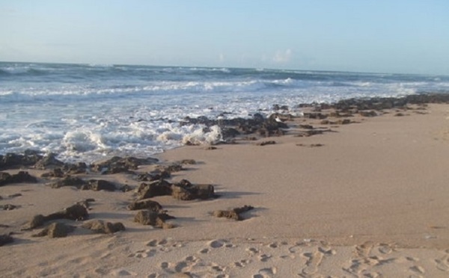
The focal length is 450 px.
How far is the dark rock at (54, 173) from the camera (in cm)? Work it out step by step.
Edge pixels: (41, 174), (64, 174)
Actual size ≈ 33.5 cm
Apparent size = 64 - 41 = 23 px
Depth = focal length × actual size / apparent size = 450 × 33.5 / 23 = 655.4 cm
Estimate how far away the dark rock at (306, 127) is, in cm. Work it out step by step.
Edge pixels: (299, 126), (313, 127)
Actual size ≈ 36.6 cm
Apparent size = √((313 - 299)² + (127 - 126)²) = 14 px
Depth = focal length × actual size / apparent size = 450 × 36.6 / 14 = 1176.4 cm
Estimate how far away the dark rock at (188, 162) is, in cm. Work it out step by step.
Edge pixels: (179, 162), (196, 162)
Actual size ≈ 28.5 cm
Apparent size = 196 - 179 = 17 px
Depth = focal length × actual size / apparent size = 450 × 28.5 / 17 = 754.4 cm
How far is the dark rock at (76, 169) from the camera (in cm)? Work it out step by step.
Edge pixels: (62, 169), (87, 167)
Actual size ≈ 37.2 cm
Apparent size = √((87 - 62)² + (169 - 167)²) = 25 px
Depth = focal length × actual size / apparent size = 450 × 37.2 / 25 = 669.6 cm
